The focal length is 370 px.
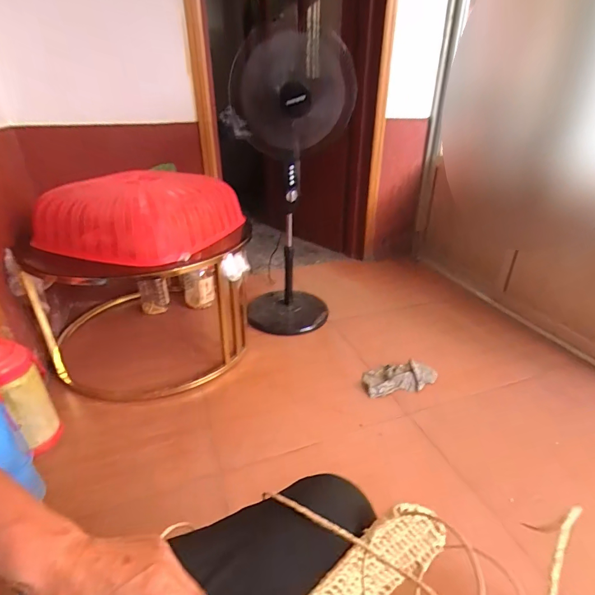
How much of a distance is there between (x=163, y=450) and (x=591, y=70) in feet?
7.485

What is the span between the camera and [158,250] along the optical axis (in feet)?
3.645

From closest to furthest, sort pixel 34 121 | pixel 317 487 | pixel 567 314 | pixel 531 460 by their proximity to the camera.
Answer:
pixel 317 487, pixel 531 460, pixel 34 121, pixel 567 314

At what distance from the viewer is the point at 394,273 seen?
82.87 inches

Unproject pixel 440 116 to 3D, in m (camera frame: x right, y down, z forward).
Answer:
(0.798, -1.015, 2.064)

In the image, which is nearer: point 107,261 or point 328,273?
point 107,261

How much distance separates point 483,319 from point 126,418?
1548mm

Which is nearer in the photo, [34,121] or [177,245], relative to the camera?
[177,245]

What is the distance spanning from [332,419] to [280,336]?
485mm

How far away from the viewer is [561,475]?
0.985 meters

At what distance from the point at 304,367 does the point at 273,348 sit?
0.164 metres

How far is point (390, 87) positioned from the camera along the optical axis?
78.31 inches

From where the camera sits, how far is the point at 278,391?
1.246 meters

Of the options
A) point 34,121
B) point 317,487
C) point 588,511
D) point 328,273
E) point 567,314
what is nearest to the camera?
point 317,487

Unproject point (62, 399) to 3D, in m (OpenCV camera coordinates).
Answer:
(-0.759, 0.330, 1.191)

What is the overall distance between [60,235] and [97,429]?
59.3cm

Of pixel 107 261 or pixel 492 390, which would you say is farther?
pixel 492 390

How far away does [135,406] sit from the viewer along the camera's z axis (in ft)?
3.825

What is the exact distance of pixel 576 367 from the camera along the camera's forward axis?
1397 millimetres

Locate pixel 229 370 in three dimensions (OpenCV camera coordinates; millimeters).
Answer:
(-240, 256, 1302)

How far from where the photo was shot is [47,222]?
3.637 feet

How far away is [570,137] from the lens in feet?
6.142

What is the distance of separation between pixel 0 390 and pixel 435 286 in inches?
72.16
